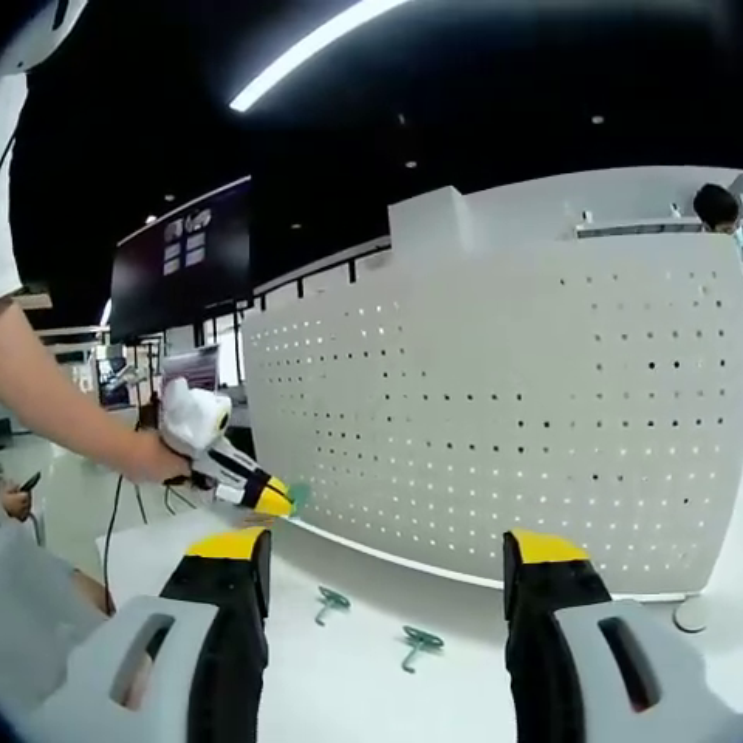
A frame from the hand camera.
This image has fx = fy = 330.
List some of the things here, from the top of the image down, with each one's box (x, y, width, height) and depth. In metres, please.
- black wall-mounted screen: [110, 176, 141, 166]; 0.703 m
- green hook: [288, 483, 23, 34]; 0.361 m
- green hook: [314, 587, 36, 40]; 0.319 m
- green hook: [401, 625, 43, 48]; 0.245 m

